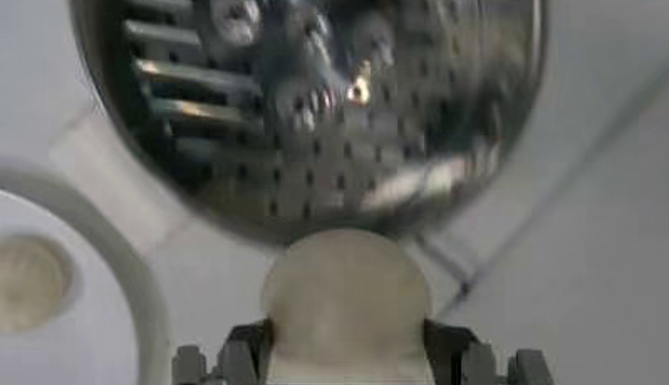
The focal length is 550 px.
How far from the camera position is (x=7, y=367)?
1.529 ft

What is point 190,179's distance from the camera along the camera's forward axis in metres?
0.374

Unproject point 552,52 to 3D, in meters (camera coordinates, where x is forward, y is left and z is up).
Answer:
(0.617, -0.242, 0.155)

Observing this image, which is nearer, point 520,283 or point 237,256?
point 237,256

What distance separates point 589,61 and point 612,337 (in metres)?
0.310

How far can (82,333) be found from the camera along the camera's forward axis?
1.570 feet

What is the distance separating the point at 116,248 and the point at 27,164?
10.3cm

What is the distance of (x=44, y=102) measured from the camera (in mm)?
463

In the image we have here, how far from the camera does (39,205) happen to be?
0.449 m

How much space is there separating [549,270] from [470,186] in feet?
0.963

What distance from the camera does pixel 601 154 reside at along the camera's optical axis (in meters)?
0.655

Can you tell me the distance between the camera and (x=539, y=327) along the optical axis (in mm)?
577

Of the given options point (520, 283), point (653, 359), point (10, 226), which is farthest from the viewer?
point (520, 283)

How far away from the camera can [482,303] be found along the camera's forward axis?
2.051ft

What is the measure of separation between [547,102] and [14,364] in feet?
1.956

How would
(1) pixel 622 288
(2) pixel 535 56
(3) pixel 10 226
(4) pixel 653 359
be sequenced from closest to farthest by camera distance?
(2) pixel 535 56 < (3) pixel 10 226 < (4) pixel 653 359 < (1) pixel 622 288

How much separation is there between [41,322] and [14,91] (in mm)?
199

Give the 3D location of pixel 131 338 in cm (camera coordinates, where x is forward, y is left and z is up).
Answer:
(49.3, 18.5, -13.4)

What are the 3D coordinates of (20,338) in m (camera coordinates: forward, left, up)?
(0.467, 0.273, -0.128)

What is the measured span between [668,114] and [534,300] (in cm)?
29.2

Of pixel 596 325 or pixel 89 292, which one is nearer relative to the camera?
pixel 89 292

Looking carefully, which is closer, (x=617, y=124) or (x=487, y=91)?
(x=487, y=91)

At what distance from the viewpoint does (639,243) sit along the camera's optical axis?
612mm
